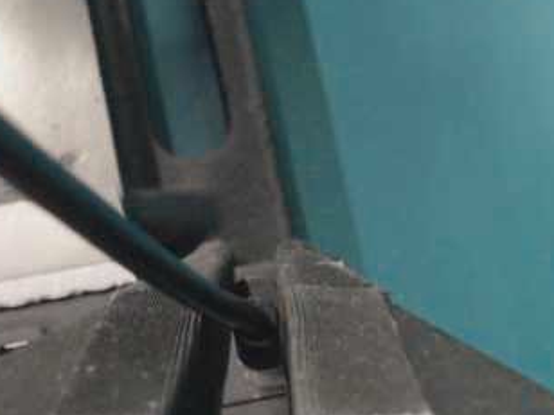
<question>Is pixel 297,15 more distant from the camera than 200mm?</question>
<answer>Yes.</answer>
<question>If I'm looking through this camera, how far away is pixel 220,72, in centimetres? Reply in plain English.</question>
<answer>The camera sees pixel 220,72 at a depth of 24.9cm.</answer>
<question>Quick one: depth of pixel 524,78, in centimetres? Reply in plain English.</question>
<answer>Along the camera's viewing axis, pixel 524,78 is 25.9cm out.</answer>
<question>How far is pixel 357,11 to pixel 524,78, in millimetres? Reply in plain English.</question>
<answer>Pixel 524,78 lies at a distance from pixel 357,11 of about 40mm.</answer>
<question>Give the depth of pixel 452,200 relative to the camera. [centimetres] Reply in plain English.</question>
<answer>From the lens, pixel 452,200 is about 25.2cm away.</answer>
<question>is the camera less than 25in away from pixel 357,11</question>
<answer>Yes.</answer>
